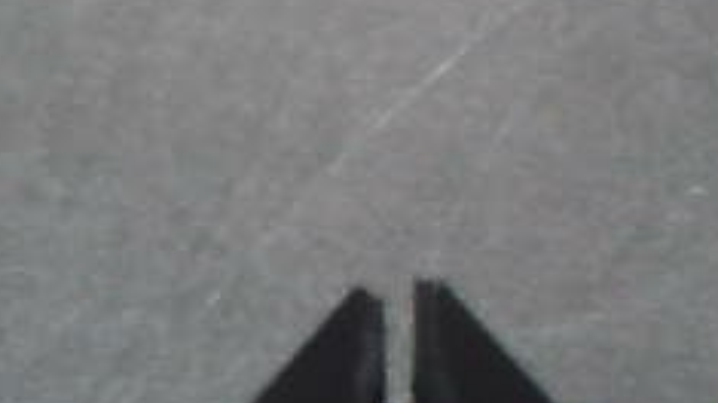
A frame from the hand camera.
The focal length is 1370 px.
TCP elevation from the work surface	117 millimetres
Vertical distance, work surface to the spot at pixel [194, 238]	0 millimetres
